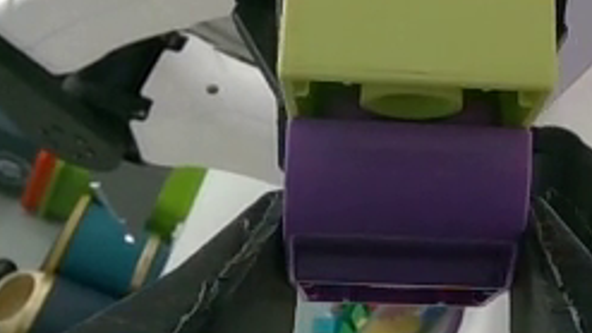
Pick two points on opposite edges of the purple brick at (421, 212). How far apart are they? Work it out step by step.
Real size: about 3.0 cm
Opposite edges: (286, 207), (526, 216)
Size in the image = sqrt((526 - 286)^2 + (216 - 207)^2) = 240 px
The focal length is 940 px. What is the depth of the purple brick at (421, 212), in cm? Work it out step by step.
Distance from the camera = focal length * real size / size in the image = 940 * 3.0 / 240 = 11.8 cm
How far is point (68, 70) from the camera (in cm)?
48.1
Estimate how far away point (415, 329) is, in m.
0.883
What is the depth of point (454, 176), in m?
0.118
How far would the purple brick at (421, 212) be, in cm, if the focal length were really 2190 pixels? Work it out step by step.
Distance from the camera = focal length * real size / size in the image = 2190 * 3.0 / 240 = 27.4 cm
